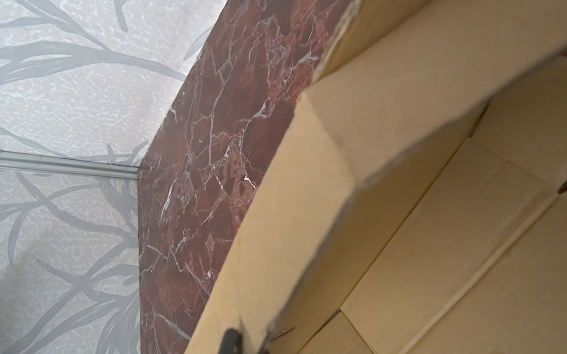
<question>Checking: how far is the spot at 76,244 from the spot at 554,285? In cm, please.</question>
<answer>I'd say 86.2 cm.</answer>
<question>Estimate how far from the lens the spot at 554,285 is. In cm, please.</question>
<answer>Looks like 17.2 cm.</answer>
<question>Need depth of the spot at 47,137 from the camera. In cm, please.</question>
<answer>About 66.3 cm.</answer>
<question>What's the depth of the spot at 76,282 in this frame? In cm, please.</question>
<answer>68.2 cm from the camera.</answer>
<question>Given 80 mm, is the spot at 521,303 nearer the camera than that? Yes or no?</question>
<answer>no</answer>
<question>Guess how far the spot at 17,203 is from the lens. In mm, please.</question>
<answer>Somewhere near 660 mm.</answer>
